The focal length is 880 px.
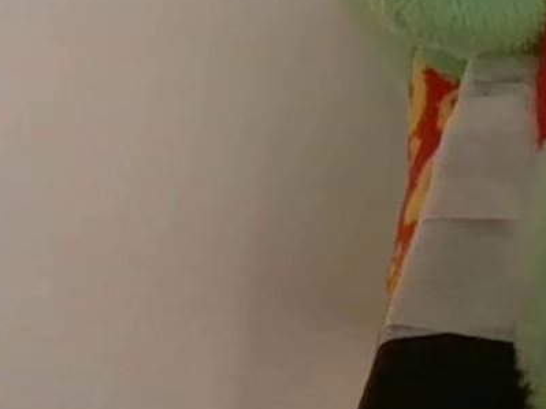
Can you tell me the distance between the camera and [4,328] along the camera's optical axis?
0.625ft

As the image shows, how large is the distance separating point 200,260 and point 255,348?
23 mm

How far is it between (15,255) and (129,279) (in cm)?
2.2

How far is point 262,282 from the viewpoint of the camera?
7.90 inches

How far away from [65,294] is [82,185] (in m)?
0.025

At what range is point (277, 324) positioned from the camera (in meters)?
0.197

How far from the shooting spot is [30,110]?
0.696 ft

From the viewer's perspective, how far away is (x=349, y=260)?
0.205 metres

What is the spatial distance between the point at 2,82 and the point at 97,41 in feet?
0.075

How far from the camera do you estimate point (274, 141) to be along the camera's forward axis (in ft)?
0.711

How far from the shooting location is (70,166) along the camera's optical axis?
0.682 feet

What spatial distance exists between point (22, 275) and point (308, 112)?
7.2 centimetres

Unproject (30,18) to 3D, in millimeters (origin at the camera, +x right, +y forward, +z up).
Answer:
(-55, 223, 44)

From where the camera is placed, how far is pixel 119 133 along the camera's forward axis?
0.212 meters

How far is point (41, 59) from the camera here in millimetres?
218

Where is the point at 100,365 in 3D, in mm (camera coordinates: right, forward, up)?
(-32, 190, -30)

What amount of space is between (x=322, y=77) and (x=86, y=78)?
0.180 ft

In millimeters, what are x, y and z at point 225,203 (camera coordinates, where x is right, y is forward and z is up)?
(-10, 208, 1)
